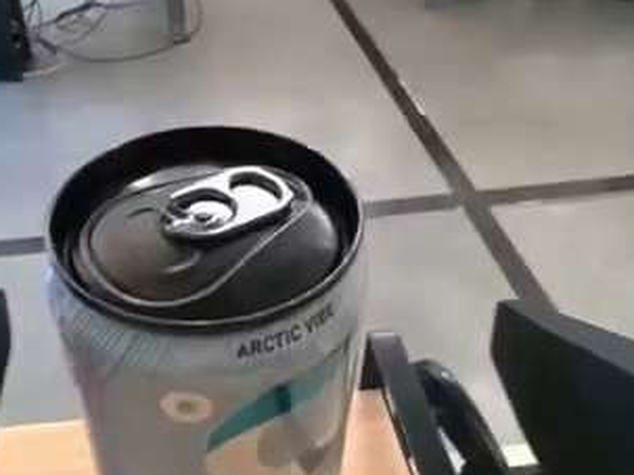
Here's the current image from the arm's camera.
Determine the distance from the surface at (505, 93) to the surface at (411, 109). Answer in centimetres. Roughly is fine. ~38 cm
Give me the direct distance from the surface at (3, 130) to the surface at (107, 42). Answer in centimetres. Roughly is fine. ~77 cm
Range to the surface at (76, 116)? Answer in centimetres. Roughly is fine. ~237 cm
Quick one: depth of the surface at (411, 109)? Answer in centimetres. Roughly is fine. ~248 cm
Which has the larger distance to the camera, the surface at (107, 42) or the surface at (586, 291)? the surface at (107, 42)
